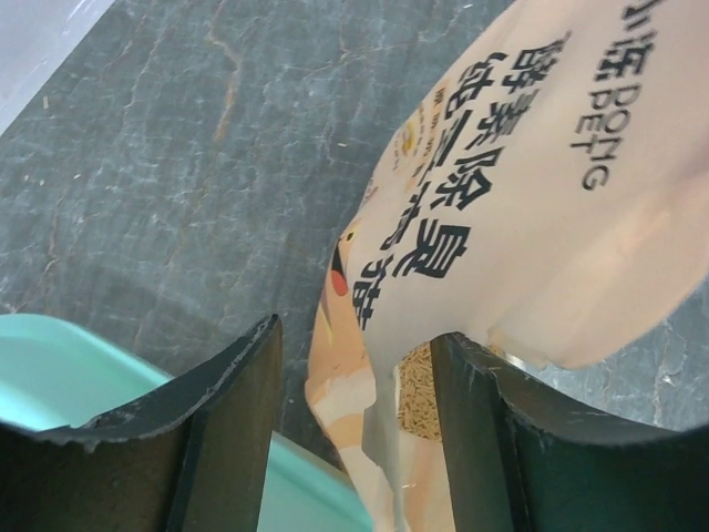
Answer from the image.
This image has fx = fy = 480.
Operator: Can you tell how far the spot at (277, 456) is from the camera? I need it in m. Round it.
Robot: Approx. 0.23 m
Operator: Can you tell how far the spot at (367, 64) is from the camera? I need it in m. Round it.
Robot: Approx. 0.41 m
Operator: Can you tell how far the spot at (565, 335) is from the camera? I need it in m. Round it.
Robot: Approx. 0.12 m
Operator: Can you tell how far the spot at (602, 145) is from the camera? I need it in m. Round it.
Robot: Approx. 0.12 m
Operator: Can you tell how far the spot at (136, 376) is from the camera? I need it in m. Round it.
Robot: Approx. 0.25 m
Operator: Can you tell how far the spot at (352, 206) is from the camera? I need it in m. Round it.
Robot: Approx. 0.37 m
